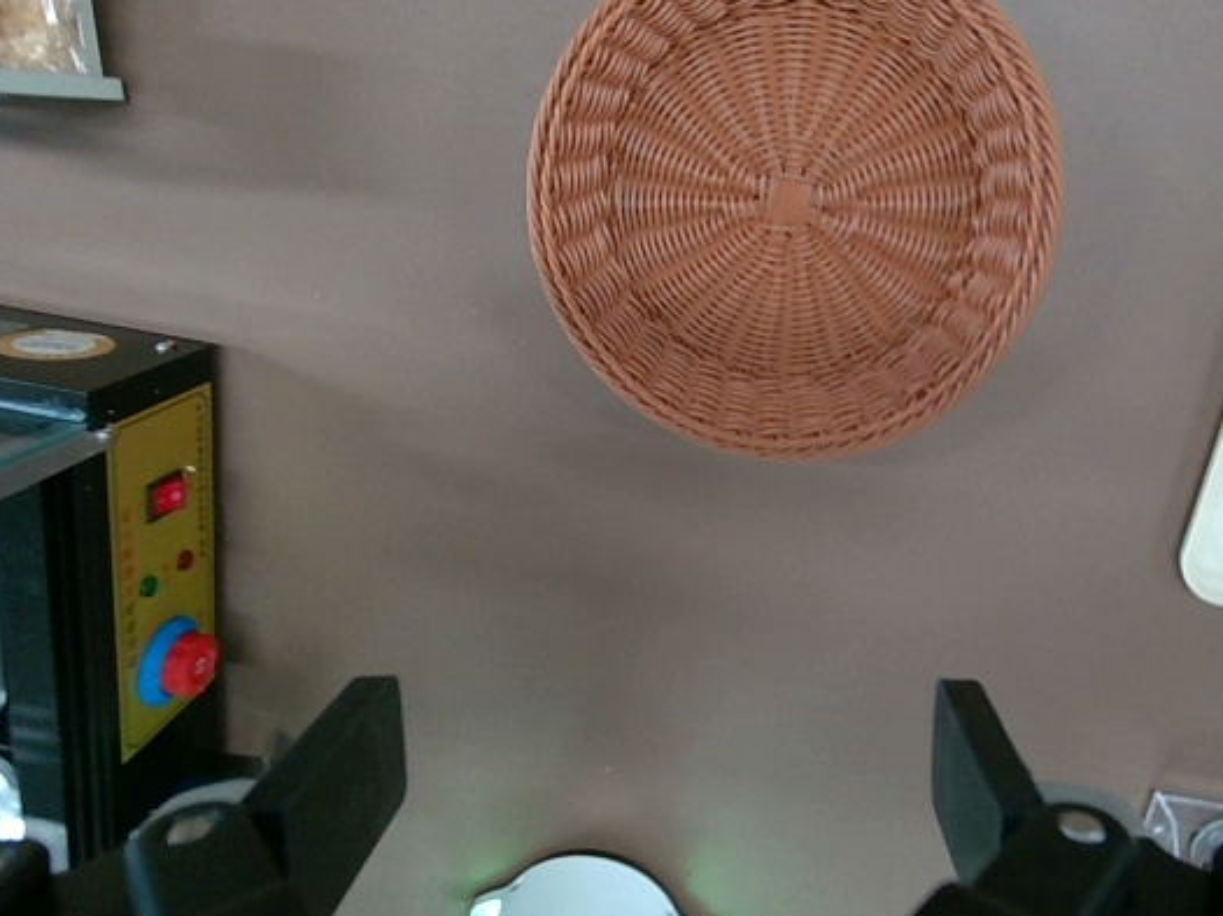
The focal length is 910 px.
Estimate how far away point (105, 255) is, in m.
0.59
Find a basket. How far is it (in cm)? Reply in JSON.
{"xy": [795, 175], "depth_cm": 53.2}
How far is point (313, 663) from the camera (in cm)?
67.0
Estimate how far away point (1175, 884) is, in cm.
10.1
